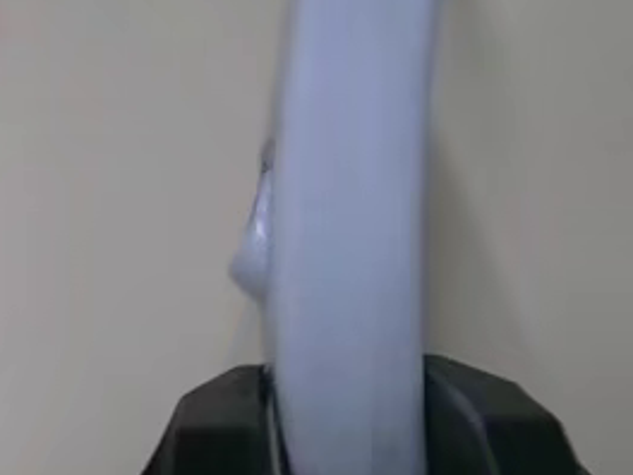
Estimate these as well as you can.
the surface at (x=310, y=315) range from camera - 85 millimeters
sensor-to-surface at (x=267, y=293) distance - 91 millimeters
the surface at (x=348, y=130) observed depth - 88 millimeters
estimated depth of the surface at (x=380, y=226) - 87 millimeters
the surface at (x=267, y=293) / the surface at (x=348, y=130) distance - 17 millimeters
the surface at (x=389, y=94) observed depth - 90 millimeters
the surface at (x=344, y=178) depth (from camera) - 88 millimeters
depth reading for the surface at (x=399, y=142) - 89 millimeters
